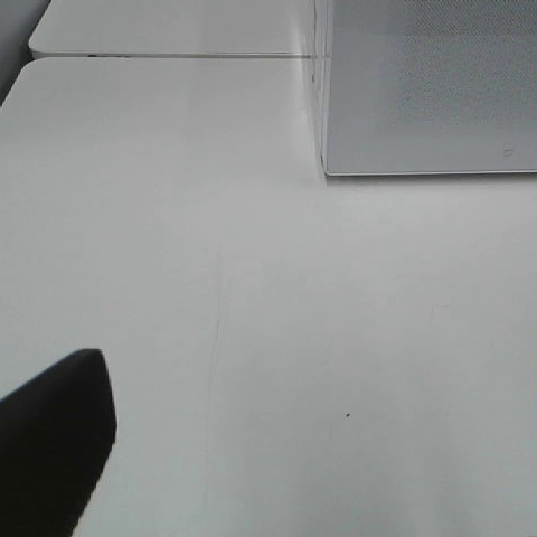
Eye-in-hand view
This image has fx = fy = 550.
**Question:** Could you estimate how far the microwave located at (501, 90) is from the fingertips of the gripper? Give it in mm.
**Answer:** 413mm

